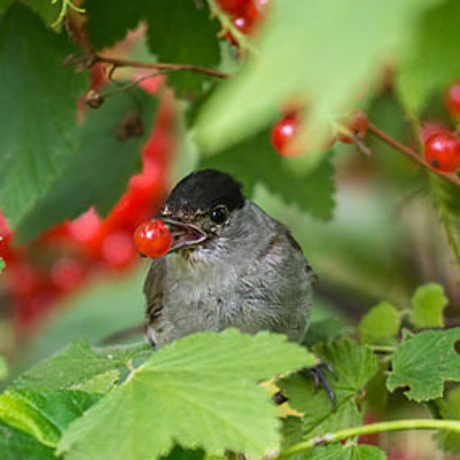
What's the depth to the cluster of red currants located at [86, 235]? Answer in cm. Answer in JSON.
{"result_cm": 66.5}
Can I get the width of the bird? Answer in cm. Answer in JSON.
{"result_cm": 5.9}
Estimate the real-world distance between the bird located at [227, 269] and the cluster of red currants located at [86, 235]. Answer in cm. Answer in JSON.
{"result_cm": 11.5}
